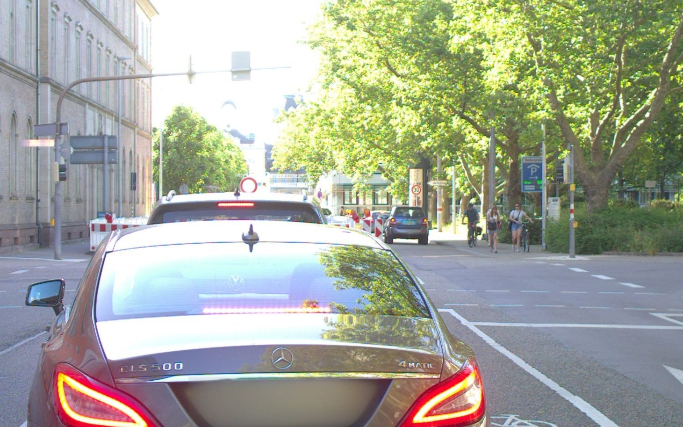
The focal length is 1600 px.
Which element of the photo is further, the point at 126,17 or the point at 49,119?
the point at 126,17

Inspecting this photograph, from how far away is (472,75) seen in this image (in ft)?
216

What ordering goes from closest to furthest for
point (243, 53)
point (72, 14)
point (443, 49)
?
point (243, 53) → point (72, 14) → point (443, 49)

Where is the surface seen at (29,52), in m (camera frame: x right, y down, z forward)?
(-10.29, -5.27, 52.66)

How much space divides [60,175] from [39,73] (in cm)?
464

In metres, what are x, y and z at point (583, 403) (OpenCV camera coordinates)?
(1.89, 1.47, 12.52)

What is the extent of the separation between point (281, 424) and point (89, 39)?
194 ft

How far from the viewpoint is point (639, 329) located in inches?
816

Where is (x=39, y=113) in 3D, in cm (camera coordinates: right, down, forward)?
(-1018, -333, 5376)

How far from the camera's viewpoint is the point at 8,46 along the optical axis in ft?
162

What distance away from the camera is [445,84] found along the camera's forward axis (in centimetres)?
6641

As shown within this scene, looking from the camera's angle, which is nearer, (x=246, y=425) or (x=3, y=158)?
(x=246, y=425)

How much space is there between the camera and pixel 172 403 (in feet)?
18.6

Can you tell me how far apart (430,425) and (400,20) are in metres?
65.8

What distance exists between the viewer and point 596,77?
176ft

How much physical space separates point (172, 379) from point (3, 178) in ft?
130

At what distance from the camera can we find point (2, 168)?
1748 inches

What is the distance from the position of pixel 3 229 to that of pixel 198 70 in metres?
7.46

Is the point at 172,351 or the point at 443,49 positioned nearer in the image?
the point at 172,351

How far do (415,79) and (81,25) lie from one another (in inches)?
579

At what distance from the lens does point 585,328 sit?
2066 cm

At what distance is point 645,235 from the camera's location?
1972 inches

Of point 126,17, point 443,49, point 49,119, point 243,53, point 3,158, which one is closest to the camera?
point 3,158
